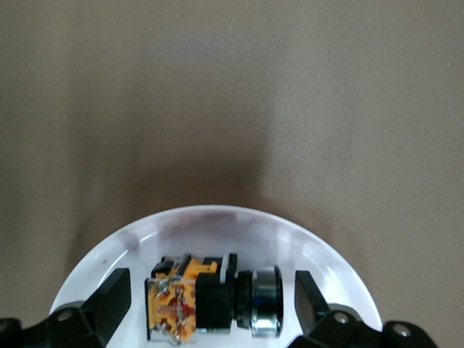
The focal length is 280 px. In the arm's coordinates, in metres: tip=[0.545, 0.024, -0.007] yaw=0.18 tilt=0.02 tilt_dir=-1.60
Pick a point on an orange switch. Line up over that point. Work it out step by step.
Orange switch: at (211, 305)
Where the gripper would land: (215, 277)
Gap right in the image ≈ 0.000 m
Gap up in the image ≈ 0.001 m
Image right, in the arm's axes = (cos(yaw), sin(yaw)) = (cos(0.18), sin(0.18)) = (0.984, 0.179)
Image up, in the arm's axes = (-sin(yaw), cos(yaw)) = (-0.179, 0.984)
Move = gap right * image right + gap up * image up = 0.000 * (0.984, 0.179) + 0.001 * (-0.179, 0.984) = (0.000, 0.001) m
Target = tip + move = (0.545, 0.024) + (0.000, 0.001) = (0.545, 0.025) m
Length of the move = sqrt(0.000^2 + 0.001^2) = 0.001 m
Lined up before the move (within 0.02 m)? 0.001 < 0.02, so yes
